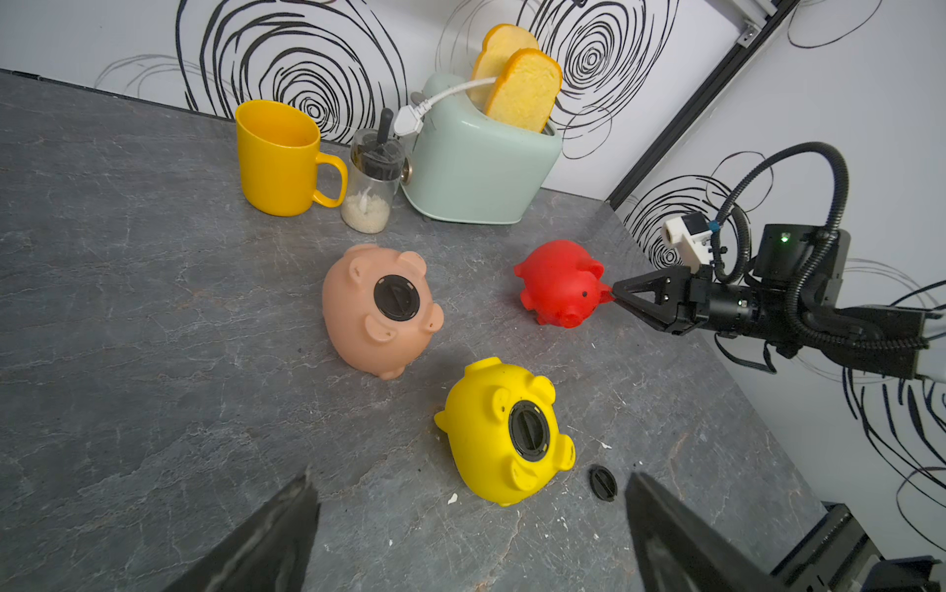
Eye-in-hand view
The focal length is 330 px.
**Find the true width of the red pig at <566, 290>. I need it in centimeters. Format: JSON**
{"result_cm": 11.2}

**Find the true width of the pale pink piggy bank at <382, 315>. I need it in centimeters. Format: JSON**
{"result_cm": 10.9}

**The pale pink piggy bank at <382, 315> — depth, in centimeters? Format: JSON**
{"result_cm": 28.7}

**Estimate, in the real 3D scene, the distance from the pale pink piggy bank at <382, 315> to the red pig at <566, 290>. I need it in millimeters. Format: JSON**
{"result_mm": 251}

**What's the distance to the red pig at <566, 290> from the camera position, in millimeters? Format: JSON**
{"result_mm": 434}

